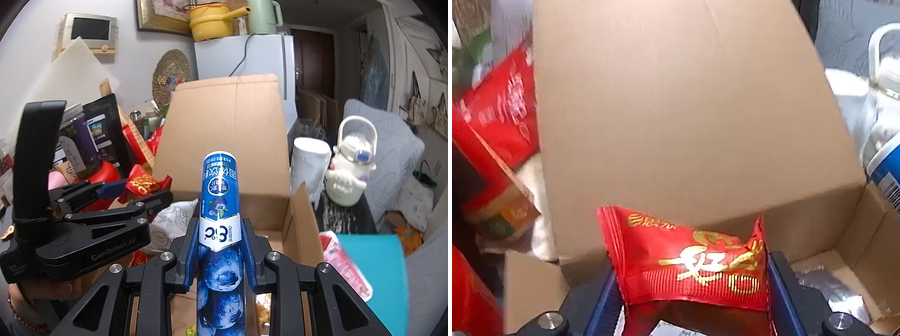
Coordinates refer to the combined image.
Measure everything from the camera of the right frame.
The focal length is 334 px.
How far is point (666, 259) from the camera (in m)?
0.096
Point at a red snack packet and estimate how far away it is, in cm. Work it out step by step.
Location: (690, 264)
Edges: (617, 281), (768, 280)
Size in pixels = √((768 − 617)² + (281 − 280)²) = 151 px
Real size ≈ 4.7 cm
Distance from the camera = focal length × real size / size in pixels = 334 × 4.7 / 151 = 10.4 cm
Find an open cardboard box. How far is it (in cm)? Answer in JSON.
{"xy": [677, 107], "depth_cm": 22.0}
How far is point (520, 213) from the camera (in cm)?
20.6
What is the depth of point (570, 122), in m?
0.203
